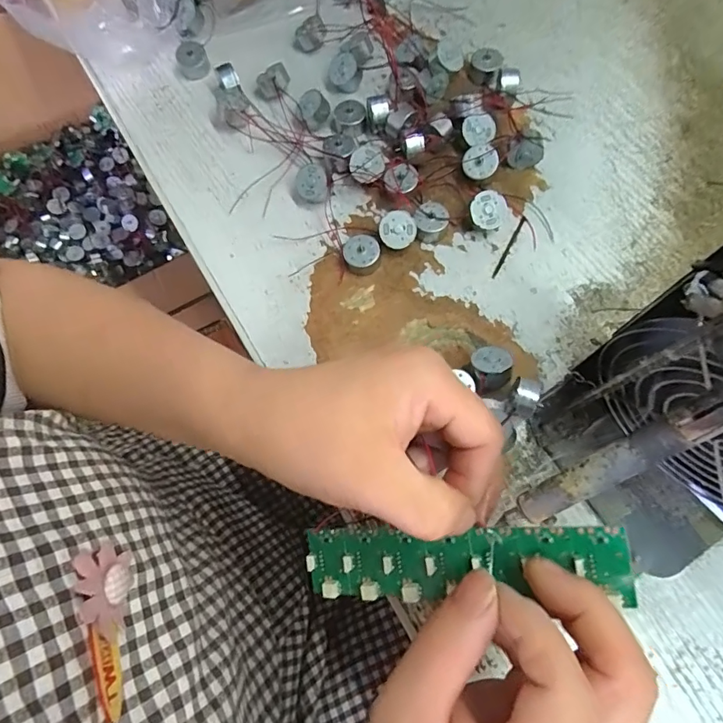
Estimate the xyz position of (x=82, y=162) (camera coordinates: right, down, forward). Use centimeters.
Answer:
(-43.2, -30.8, 70.4)

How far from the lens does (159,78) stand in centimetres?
36.8

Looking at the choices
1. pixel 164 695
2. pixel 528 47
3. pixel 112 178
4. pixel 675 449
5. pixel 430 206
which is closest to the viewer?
pixel 675 449

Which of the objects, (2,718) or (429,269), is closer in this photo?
(2,718)

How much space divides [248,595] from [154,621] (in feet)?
0.37

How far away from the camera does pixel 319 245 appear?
1.031 feet

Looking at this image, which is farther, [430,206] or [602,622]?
[430,206]

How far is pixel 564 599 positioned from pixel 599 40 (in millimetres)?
406

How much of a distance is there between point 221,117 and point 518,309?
0.837 ft

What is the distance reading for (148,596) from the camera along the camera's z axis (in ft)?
0.69

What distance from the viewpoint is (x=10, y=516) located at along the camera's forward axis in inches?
7.03

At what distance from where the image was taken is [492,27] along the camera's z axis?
370 millimetres

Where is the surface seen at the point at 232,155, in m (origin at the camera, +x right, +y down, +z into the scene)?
(-0.097, -0.155, 0.341)

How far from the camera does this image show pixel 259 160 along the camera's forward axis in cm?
33.3

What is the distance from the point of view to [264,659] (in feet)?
0.93

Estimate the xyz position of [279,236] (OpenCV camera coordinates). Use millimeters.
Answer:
(-57, -87, 315)

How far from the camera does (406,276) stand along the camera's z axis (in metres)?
0.30

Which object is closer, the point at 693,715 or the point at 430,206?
the point at 693,715

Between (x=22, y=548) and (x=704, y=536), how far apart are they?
319mm

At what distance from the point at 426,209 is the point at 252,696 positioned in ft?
1.01

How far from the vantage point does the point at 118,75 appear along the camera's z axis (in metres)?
0.37

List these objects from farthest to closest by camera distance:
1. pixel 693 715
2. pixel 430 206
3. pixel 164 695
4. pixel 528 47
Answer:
pixel 528 47 > pixel 430 206 > pixel 693 715 > pixel 164 695
